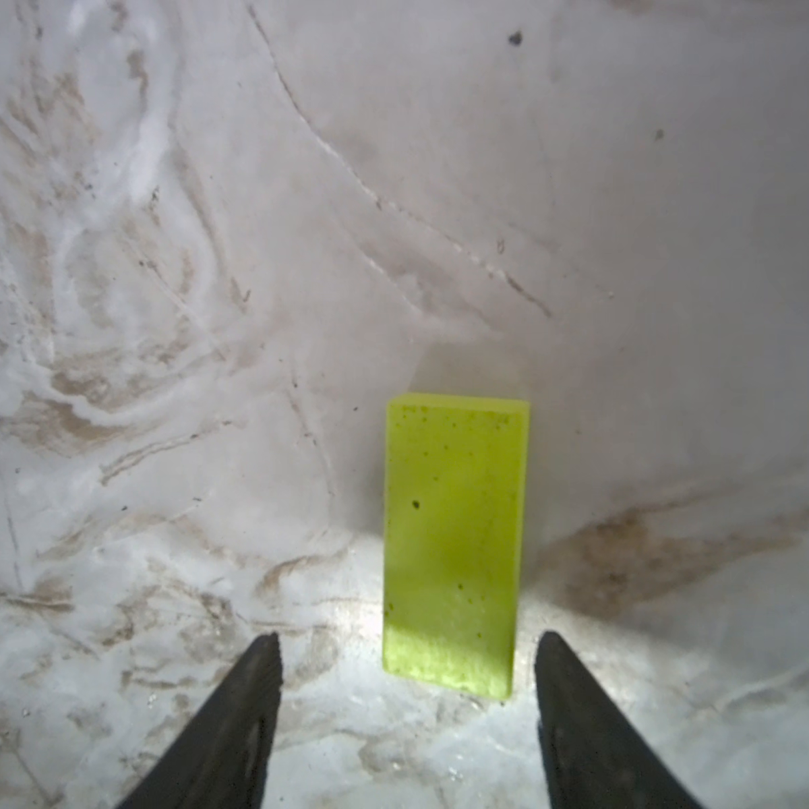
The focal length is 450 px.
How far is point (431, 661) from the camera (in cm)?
9.4
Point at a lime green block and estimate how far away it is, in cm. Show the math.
Position in the image: (456, 439)
Edge pixels: (441, 684), (459, 396)
Span in the image = sqrt((459 - 441)^2 + (684 - 396)^2) = 289 px
True span: about 5.6 cm
Distance from the camera = focal length * true span / span in the image = 450 * 5.6 / 289 = 8.7 cm
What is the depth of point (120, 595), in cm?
14.8
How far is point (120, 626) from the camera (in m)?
0.15
